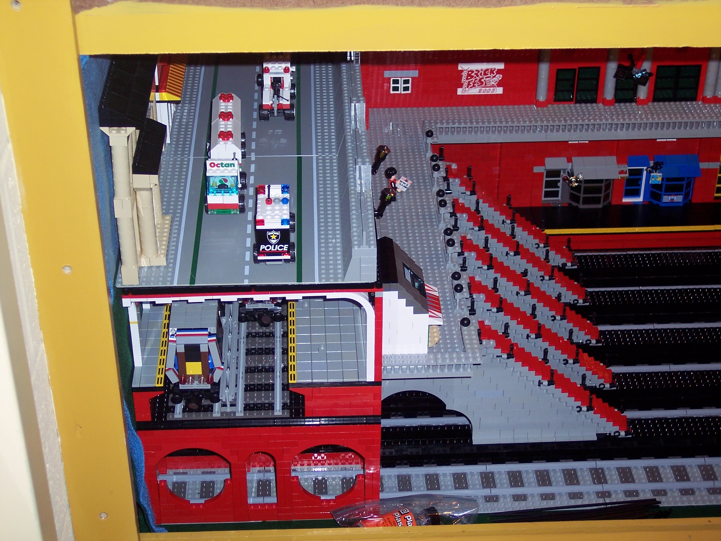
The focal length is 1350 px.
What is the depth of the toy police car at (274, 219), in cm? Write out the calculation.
Edge pixels: (274, 184), (274, 263)
Actual span ≈ 8.0 cm
Span in the image = 263 - 184 = 79 px
Distance = focal length * actual span / span in the image = 1350 * 8.0 / 79 = 136.7 cm
